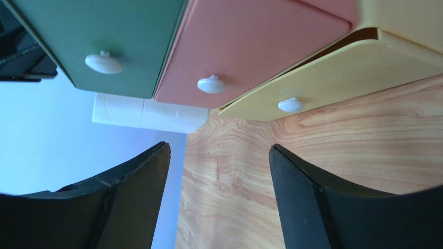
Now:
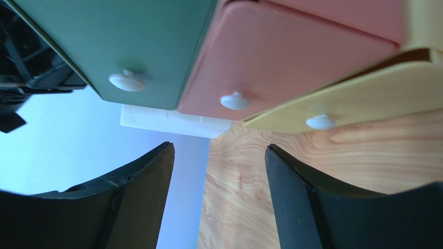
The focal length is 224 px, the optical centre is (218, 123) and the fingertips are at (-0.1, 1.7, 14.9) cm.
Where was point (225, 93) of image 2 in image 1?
[202, 77]
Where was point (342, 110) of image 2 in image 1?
[310, 93]
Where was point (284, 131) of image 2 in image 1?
[258, 118]
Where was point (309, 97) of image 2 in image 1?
[279, 79]
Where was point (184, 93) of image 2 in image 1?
[162, 77]
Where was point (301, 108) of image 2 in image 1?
[273, 91]
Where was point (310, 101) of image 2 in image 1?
[280, 84]
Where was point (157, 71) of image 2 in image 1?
[135, 52]
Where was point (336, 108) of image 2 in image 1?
[304, 90]
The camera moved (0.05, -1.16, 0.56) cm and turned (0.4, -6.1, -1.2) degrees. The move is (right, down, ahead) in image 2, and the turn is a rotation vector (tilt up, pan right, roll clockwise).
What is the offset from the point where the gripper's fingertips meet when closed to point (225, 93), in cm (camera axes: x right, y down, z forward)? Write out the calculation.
Same point in image 1: (202, 77)
Lens distortion: small
With the camera's turn undone = (202, 77) rotated by (-0.4, 6.1, 1.2) degrees = (227, 79)
Disparity in y = 79 - 93 = -14 px
Pixels from centre = 79 - 123 = -44 px
Depth = (focal length × move down - pixels from centre × move ahead) / disparity = (224 × (-1.16) - (-44) × 0.56) / (-14) = (-259.84 - (-24.64)) / (-14) = -235.2 / (-14) = 16.8 cm
Right of the camera = (x - centre x) × depth / focal length = (225 - 218) × 16.8 / 224 = 0.5 cm
Down from the camera = (y - centre y) × depth / focal length = (93 - 123) × 16.8 / 224 = -2.2 cm
Offset = (right, down, depth) - fingertips = (0.5, -2.2, 16.8) - (-0.1, 1.7, 14.9) = (0.6, -3.9, 1.9) cm
If I closed now, would that point be between the fingertips? no
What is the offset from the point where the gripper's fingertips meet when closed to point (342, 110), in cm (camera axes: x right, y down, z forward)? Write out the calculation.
Same point in image 1: (310, 93)
Lens distortion: small
With the camera's turn undone = (310, 93) rotated by (-0.4, 6.1, 1.2) degrees = (340, 95)
Disparity in y = 95 - 110 = -15 px
Pixels from centre = 95 - 123 = -28 px
Depth = (focal length × move down - pixels from centre × move ahead) / disparity = (224 × (-1.16) - (-28) × 0.56) / (-15) = (-259.84 - (-15.68)) / (-15) = -244.16 / (-15) = 16.3 cm
Right of the camera = (x - centre x) × depth / focal length = (342 - 218) × 16.3 / 224 = 9.0 cm
Down from the camera = (y - centre y) × depth / focal length = (110 - 123) × 16.3 / 224 = -0.9 cm
Offset = (right, down, depth) - fingertips = (9.0, -0.9, 16.3) - (-0.1, 1.7, 14.9) = (9.1, -2.6, 1.4) cm
If I closed now, would that point be between the fingertips? no
